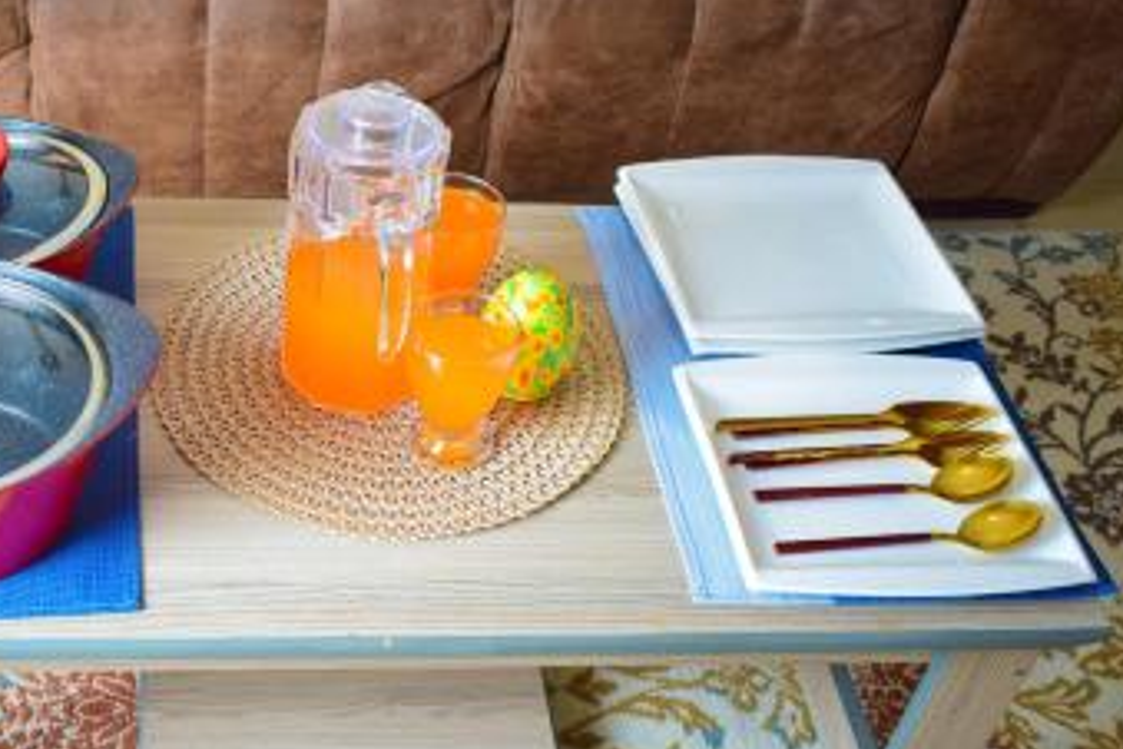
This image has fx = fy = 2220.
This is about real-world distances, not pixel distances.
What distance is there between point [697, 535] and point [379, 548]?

0.23 m.

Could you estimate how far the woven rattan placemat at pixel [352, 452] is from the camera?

1.61 m.

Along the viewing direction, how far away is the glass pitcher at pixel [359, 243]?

1.57 m.

